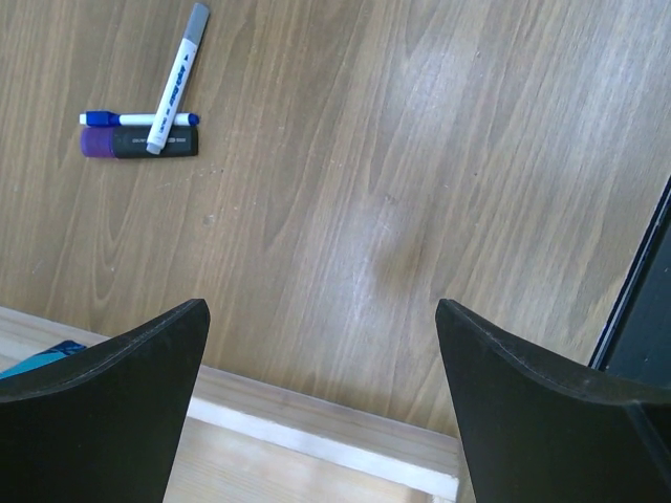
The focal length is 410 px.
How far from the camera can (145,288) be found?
36.4 centimetres

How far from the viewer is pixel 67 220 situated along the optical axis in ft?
1.25

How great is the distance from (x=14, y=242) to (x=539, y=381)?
0.48 meters

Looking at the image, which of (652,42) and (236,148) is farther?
(236,148)

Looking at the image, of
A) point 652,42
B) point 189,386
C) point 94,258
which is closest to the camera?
point 189,386

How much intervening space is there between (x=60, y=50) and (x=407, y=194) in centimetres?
34.3

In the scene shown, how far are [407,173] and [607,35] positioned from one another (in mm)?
151

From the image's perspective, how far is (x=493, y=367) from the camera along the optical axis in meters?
0.10

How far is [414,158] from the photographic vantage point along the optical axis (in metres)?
0.29

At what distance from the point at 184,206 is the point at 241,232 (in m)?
0.06

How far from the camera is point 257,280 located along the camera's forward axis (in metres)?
0.34

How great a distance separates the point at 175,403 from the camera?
12.1cm

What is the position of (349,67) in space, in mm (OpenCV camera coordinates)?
(8, -140, 302)

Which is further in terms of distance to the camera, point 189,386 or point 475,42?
point 475,42

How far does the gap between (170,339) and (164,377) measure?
0.01 metres

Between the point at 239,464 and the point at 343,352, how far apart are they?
138mm

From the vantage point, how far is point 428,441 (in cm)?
29.1

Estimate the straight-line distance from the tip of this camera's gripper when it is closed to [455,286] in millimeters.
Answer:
171

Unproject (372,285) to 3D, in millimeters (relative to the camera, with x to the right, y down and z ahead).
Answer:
(26, 22, 310)

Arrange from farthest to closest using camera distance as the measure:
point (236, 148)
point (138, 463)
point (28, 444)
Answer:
point (236, 148) → point (138, 463) → point (28, 444)

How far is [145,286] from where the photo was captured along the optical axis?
1.192 feet

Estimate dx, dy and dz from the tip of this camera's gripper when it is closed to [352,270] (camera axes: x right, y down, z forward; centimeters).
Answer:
(1.7, -0.8, 16.4)

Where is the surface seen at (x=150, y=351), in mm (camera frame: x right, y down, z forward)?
(-49, 25, 106)

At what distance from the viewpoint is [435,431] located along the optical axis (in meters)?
0.30

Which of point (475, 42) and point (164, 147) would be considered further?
point (164, 147)

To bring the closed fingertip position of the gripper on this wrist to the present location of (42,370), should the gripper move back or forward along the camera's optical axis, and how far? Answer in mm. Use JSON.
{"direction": "back", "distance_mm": 64}

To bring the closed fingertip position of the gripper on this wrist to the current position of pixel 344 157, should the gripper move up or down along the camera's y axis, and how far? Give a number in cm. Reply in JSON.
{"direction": "up", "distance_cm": 9.3}
